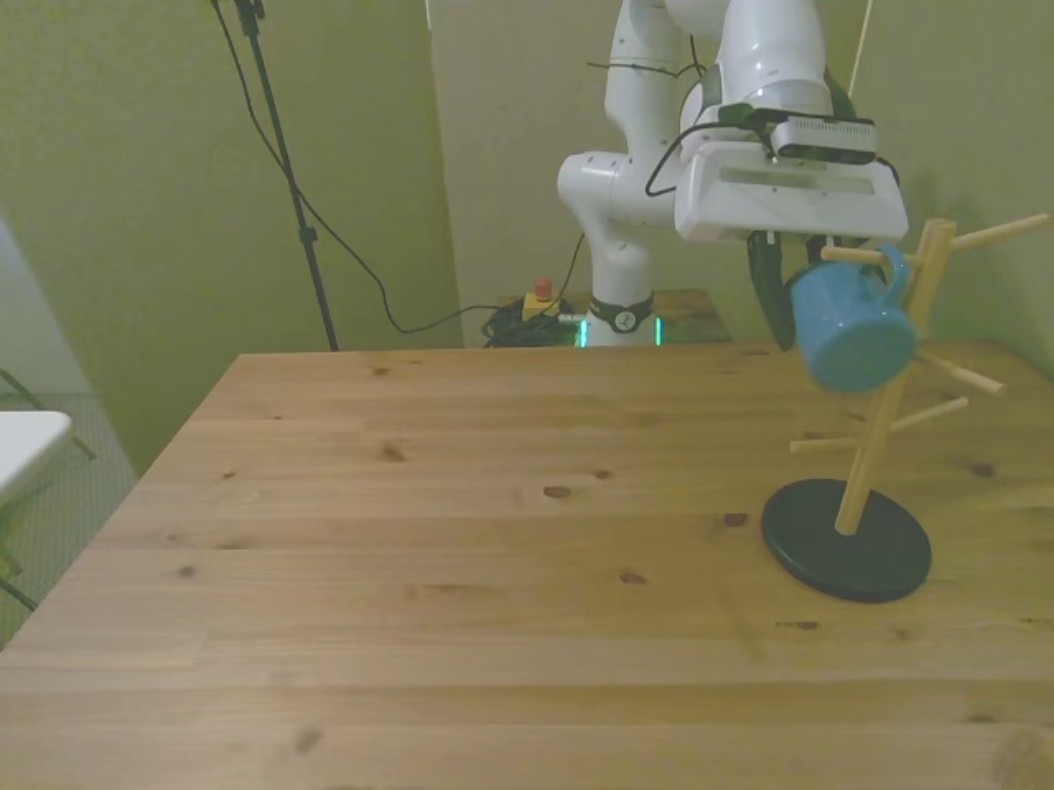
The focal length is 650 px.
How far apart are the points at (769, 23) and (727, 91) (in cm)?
6.1
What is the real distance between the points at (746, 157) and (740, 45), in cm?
11.9
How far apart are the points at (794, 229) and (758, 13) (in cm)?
20.1
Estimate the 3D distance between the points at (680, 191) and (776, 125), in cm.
9.2
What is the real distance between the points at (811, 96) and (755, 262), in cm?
14.4
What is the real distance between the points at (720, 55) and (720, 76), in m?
0.024
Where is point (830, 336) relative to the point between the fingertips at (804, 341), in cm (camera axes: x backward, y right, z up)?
0.8, 1.8, 0.3
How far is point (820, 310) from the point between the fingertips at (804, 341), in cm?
3.1
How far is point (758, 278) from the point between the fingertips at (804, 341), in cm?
6.5
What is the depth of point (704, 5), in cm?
73.1
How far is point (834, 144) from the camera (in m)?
0.554
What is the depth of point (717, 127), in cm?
53.8
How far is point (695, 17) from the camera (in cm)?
74.2
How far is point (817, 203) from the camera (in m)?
0.548
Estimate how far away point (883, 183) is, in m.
0.562
